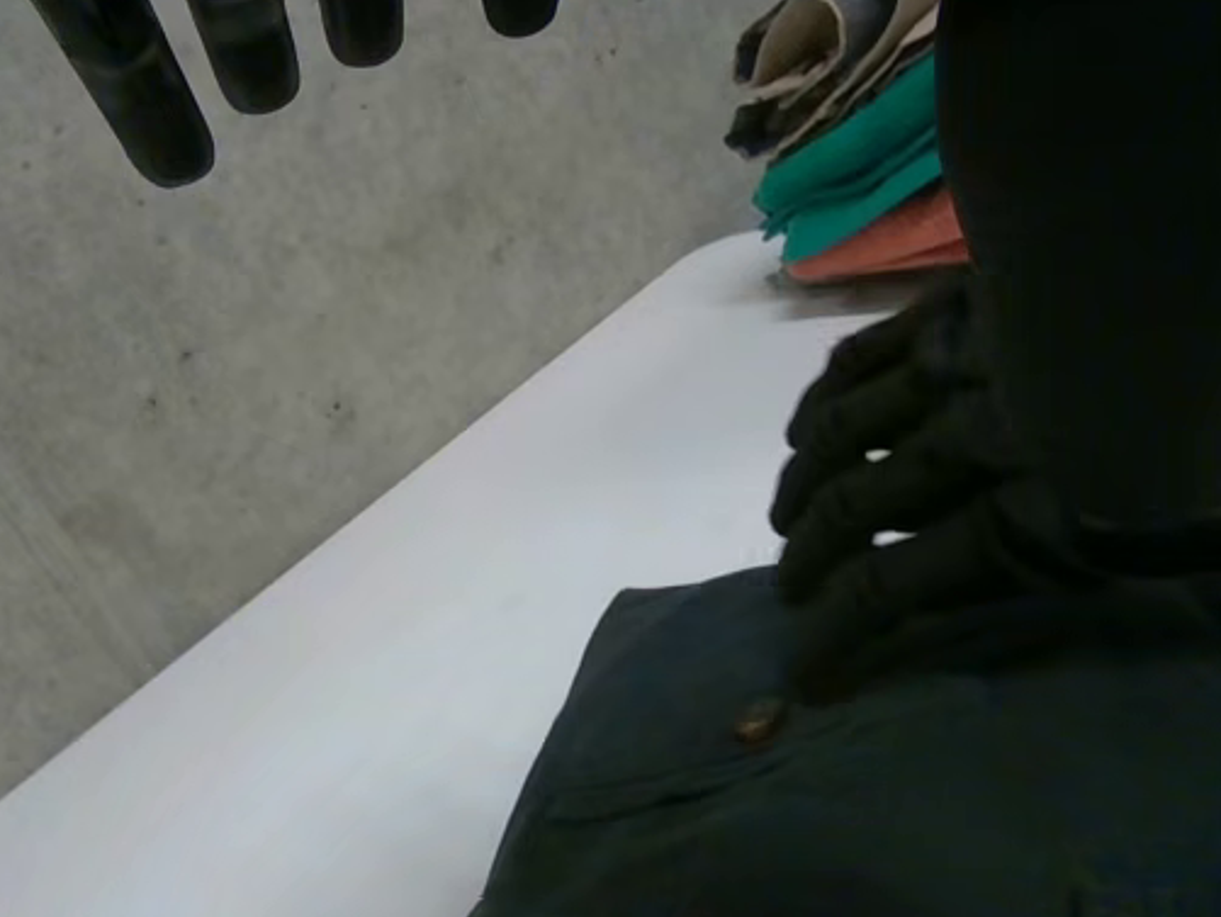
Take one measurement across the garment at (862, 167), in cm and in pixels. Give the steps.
Actual size ≈ 5.8 cm
Edges: (837, 130), (891, 207)
Size in pixels = √((891 − 837)² + (207 − 130)²) = 94 px
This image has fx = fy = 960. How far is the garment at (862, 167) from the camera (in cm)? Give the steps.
Depth = focal length × actual size ÷ size in pixels = 960 × 5.8 ÷ 94 = 59.2 cm
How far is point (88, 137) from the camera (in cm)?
61.3
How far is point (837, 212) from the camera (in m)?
0.60
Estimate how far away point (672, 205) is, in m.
0.96
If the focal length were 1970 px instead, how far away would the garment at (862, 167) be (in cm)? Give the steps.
Depth = focal length × actual size ÷ size in pixels = 1970 × 5.8 ÷ 94 = 121.6 cm
